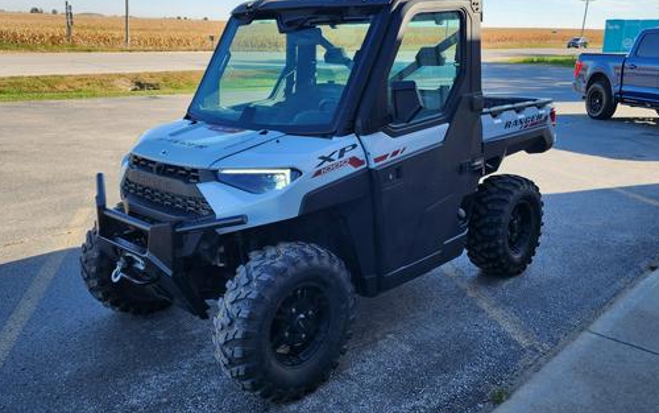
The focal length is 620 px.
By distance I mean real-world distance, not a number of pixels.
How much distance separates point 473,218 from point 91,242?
2832 millimetres

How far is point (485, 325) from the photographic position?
4415 millimetres

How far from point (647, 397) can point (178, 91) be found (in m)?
17.3

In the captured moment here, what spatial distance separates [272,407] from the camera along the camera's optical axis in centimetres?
340

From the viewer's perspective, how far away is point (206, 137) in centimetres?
365

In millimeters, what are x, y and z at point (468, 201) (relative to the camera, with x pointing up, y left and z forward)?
(42, -1074, 4822)

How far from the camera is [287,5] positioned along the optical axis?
3.97 meters

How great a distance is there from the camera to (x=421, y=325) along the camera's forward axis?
4.40 m

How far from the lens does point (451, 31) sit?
13.8 feet

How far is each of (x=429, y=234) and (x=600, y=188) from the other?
17.0 feet

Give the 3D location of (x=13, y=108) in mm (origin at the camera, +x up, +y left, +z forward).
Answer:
(2279, 7377, 14329)

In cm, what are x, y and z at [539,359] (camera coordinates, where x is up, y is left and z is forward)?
(-95, -131, 393)

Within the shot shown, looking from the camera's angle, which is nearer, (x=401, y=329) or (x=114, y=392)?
(x=114, y=392)

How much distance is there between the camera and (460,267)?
5.52 m

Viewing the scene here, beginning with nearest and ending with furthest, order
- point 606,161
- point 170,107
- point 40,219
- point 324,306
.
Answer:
point 324,306 < point 40,219 < point 606,161 < point 170,107

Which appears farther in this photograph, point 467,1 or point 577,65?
point 577,65

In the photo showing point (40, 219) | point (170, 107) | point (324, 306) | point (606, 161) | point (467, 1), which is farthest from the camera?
point (170, 107)

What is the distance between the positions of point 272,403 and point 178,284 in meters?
0.83

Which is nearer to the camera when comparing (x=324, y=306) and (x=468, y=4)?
(x=324, y=306)

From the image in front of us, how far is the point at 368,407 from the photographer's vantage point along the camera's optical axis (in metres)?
3.41

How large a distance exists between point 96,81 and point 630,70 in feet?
51.5

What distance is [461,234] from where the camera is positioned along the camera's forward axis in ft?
15.1

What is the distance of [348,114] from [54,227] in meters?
4.12
